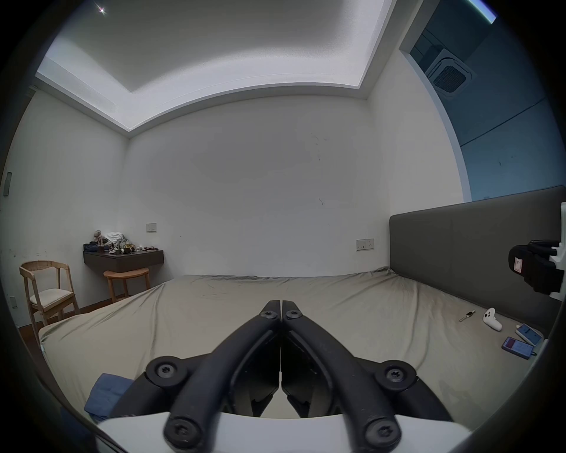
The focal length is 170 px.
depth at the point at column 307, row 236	1.43 metres
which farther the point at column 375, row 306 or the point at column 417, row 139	The point at column 417, row 139
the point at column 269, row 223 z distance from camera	1.44 metres
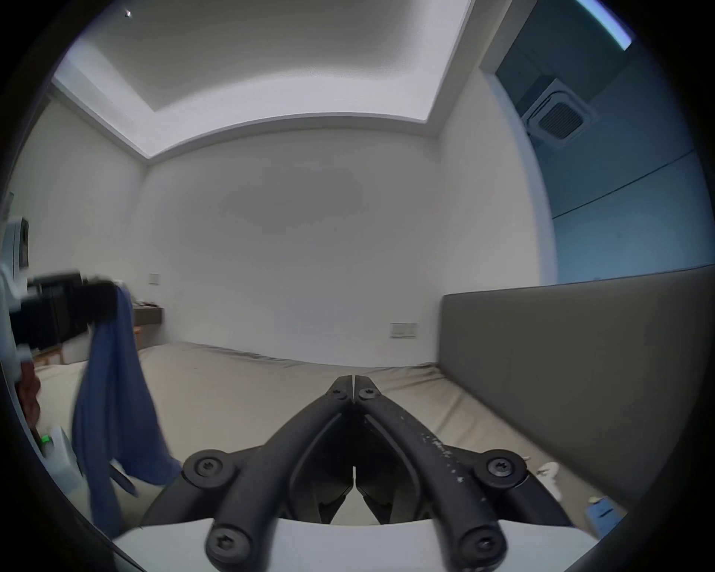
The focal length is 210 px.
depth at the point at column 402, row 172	1.46 metres
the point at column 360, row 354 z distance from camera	1.37 metres
